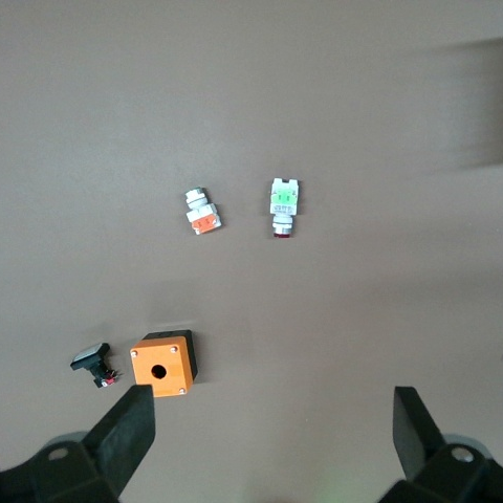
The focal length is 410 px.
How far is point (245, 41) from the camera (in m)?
0.562
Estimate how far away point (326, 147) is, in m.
0.586
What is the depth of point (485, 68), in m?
0.567
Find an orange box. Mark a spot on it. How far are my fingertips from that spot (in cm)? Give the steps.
Where the fingertips would meet: at (274, 409), depth ≈ 16.4 cm
Orange box: at (162, 358), depth ≈ 57.6 cm
Ahead = object depth - fingertip depth = 57.6 - 16.4 = 41.2 cm
Right of the fingertips ≈ -18.4 cm
Down from the fingertips ≈ 8.4 cm
Total distance = sqrt(ahead^2 + right^2 + down^2) = sqrt(41.2^2 + (-18.4)^2 + 8.4^2) = 45.9 cm
